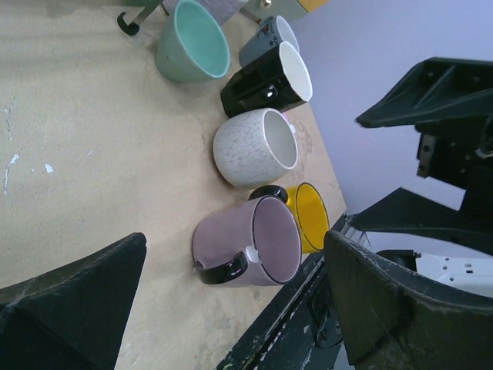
Question: Would shifting the black cup @ (x=274, y=81) a little to the right in the picture bring it closer to the green mug @ (x=182, y=53) there?
Answer: no

Question: Relative to the gripper in the camera image, which side does the green mug @ (x=182, y=53) occupy, right or left?
Answer: left

